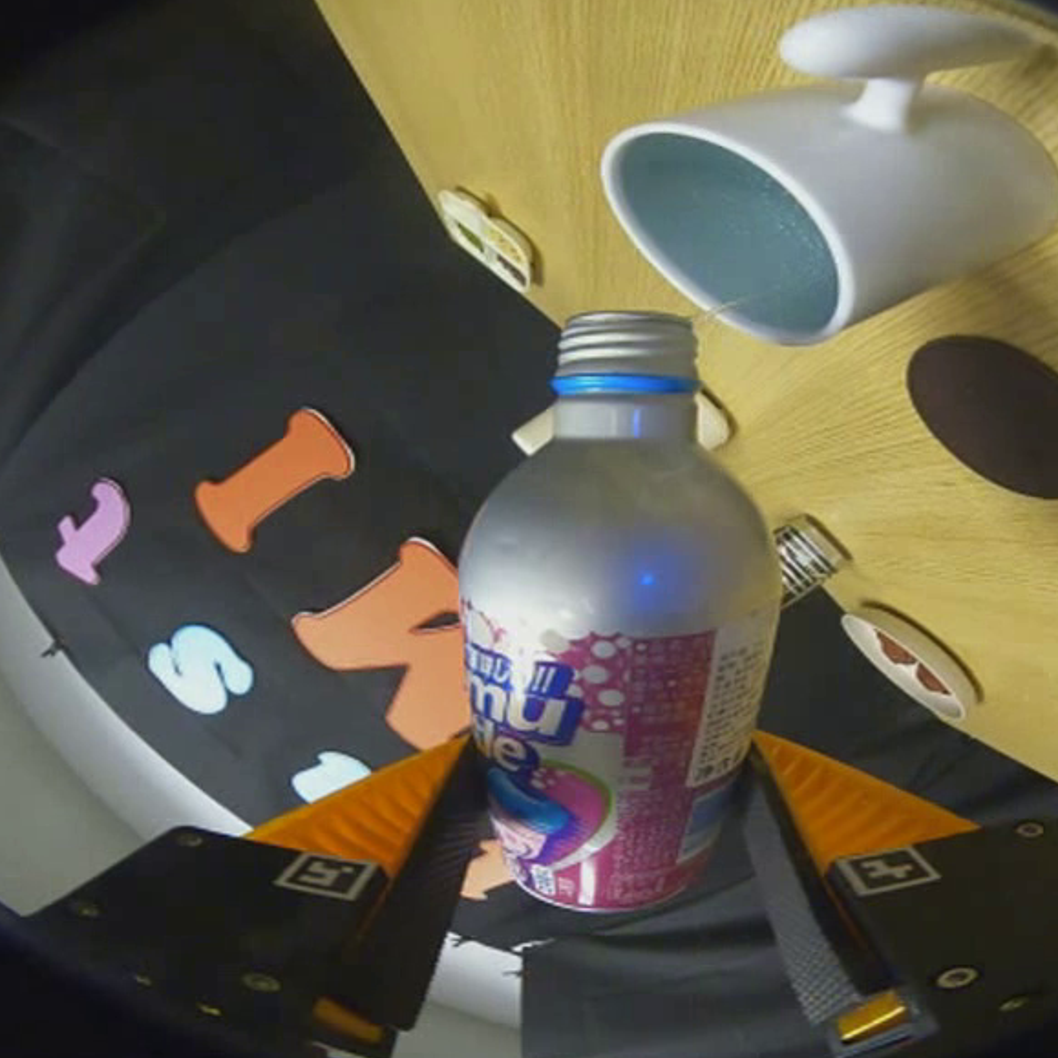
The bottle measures 0.06 m across.
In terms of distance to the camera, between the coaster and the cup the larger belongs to the coaster.
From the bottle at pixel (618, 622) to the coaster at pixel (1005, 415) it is 0.18 m.
